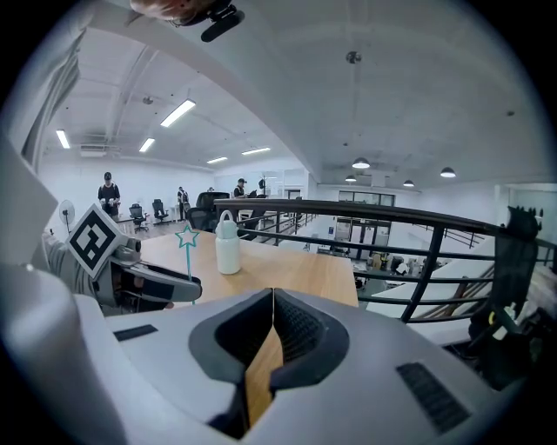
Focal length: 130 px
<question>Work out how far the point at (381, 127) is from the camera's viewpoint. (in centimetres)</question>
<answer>267.5 centimetres</answer>
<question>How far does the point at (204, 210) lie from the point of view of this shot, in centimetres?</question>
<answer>115.4 centimetres</answer>
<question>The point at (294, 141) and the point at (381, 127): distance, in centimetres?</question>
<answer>293.7 centimetres</answer>
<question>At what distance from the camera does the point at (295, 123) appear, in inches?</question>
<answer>86.4 inches</answer>
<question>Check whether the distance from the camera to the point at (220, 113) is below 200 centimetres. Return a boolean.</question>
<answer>false</answer>
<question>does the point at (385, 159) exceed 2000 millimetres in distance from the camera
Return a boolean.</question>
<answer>true</answer>
